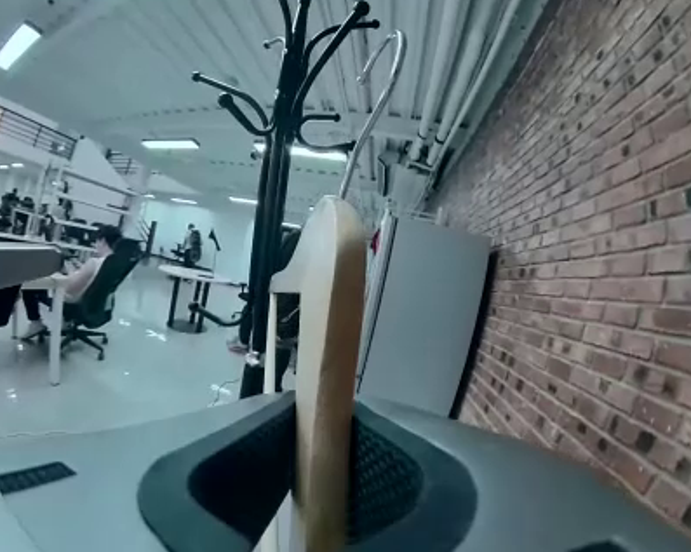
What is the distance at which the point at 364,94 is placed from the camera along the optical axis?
7.499 feet

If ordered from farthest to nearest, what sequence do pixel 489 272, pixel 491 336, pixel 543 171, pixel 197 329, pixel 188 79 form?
pixel 197 329 > pixel 188 79 > pixel 489 272 > pixel 491 336 > pixel 543 171

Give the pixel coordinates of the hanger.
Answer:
(333, 329)

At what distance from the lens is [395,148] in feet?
10.486

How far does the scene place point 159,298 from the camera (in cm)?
331.7

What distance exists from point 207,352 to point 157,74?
124.16 inches

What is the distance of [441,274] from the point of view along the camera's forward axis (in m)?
1.252

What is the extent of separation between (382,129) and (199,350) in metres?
3.160

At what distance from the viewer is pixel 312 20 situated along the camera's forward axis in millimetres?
1414

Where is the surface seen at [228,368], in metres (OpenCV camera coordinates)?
(-1.152, 0.948, 2.426)

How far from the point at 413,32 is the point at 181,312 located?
4.113 m

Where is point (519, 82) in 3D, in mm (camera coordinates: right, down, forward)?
(1005, -1046, 1117)

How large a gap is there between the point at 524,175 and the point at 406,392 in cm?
118.5

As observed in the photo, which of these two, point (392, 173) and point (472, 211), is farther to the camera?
point (392, 173)

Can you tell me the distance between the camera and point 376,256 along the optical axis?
4.202ft

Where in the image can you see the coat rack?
(282, 157)

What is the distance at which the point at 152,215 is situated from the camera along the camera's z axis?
3476mm

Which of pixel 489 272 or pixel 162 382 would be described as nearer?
pixel 489 272

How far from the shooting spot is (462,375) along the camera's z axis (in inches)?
53.42
